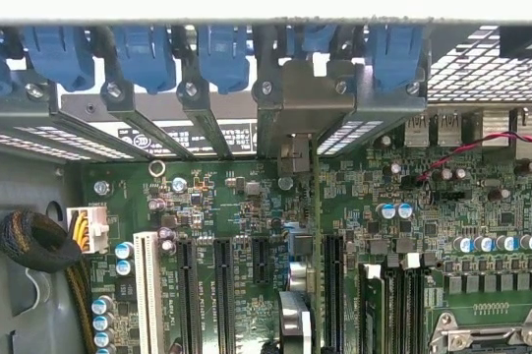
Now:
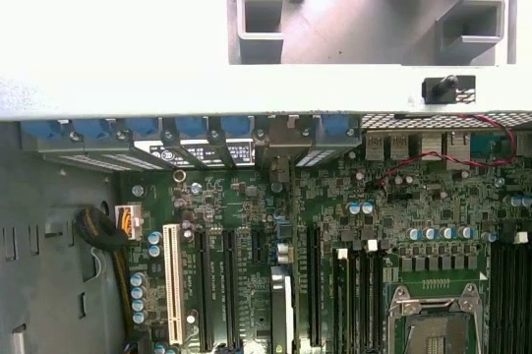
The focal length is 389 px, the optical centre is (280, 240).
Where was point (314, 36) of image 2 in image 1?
out of view
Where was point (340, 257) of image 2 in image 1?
[371, 276]
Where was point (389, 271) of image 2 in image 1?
[431, 293]
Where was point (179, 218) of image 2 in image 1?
[157, 224]
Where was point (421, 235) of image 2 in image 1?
[473, 246]
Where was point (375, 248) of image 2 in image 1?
[416, 264]
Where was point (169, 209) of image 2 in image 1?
[144, 213]
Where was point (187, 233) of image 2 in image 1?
[167, 244]
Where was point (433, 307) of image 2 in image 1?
[488, 339]
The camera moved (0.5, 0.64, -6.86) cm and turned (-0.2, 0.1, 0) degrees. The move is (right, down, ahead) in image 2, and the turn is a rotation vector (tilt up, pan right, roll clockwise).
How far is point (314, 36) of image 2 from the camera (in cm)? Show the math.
Match in image 1: out of view, so can't triangulate
Depth ~ 28.9 cm
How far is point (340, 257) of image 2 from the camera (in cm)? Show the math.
Match in image 1: (371, 276)
Lens distortion: small
Without the rotation = (371, 276) rotated by (0.2, -0.1, 0) degrees = (370, 275)
Disparity in x = 370 - 340 = 30 px
Pixels from centre = 370 - 280 = 90 px
Depth = (focal length * move right - pixels from centre * move ahead) / disparity = (389 * 0.5 - 90 * (-6.86)) / 30 = (194.5 - (-617.4)) / 30 = 811.9 / 30 = 27.1 cm
